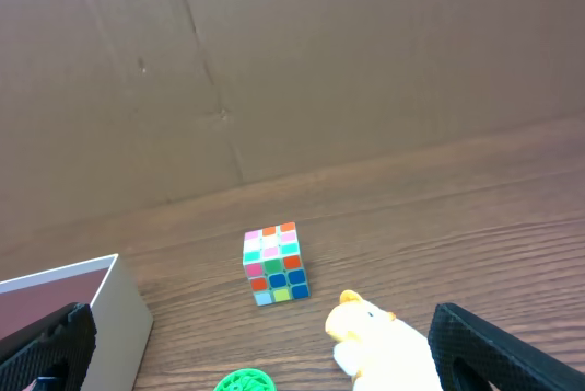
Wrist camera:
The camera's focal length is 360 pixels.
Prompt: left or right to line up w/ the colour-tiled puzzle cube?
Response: right

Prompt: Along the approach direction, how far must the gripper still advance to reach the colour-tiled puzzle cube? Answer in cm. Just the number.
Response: 20.9

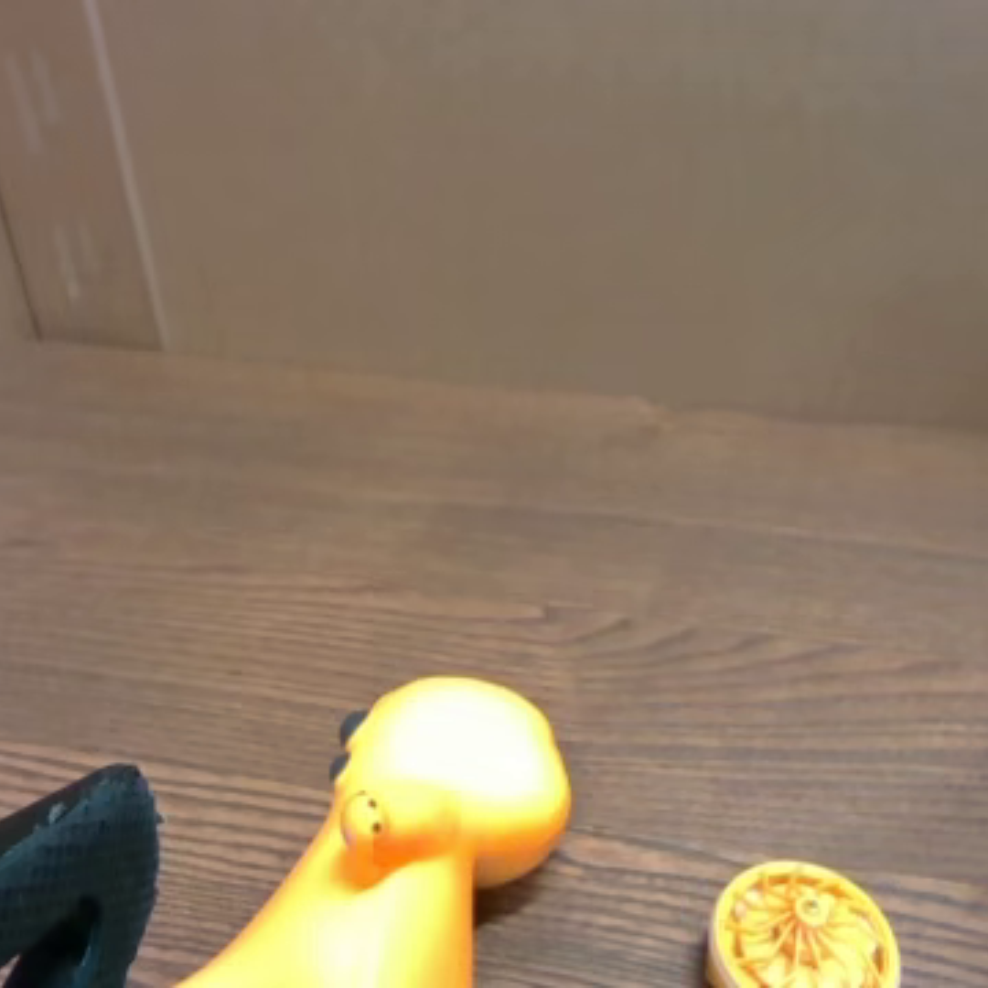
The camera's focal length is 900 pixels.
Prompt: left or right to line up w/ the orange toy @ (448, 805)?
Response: left

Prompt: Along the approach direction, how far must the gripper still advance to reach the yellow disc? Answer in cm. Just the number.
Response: 10.1

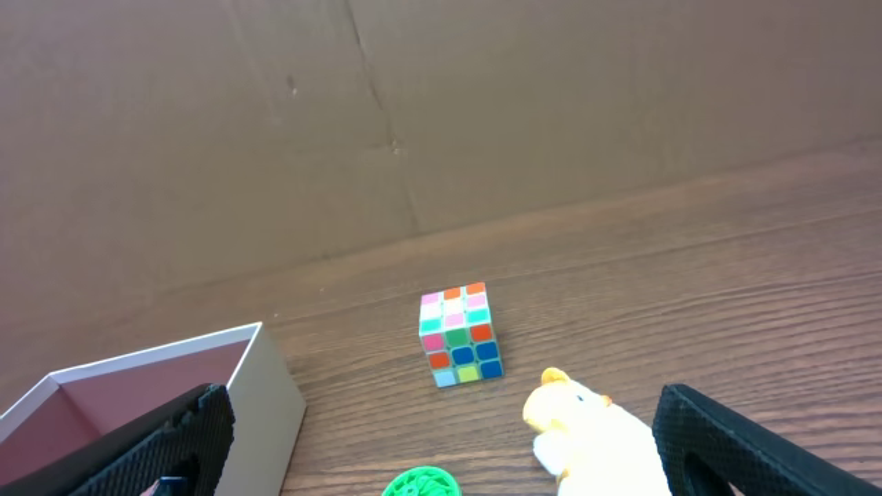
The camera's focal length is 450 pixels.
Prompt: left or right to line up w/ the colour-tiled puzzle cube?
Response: right

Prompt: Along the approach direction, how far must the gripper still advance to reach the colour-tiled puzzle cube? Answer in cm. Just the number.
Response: 20.9

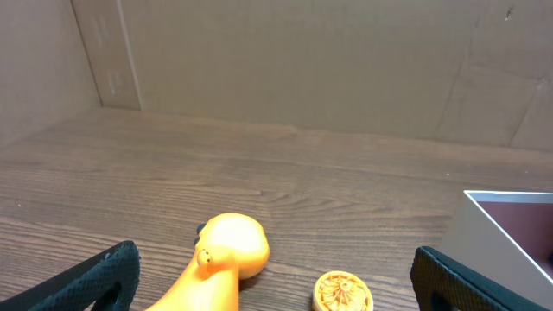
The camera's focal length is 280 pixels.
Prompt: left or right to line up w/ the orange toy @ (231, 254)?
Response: left

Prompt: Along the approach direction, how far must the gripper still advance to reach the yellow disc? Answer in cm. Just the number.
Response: 10.0

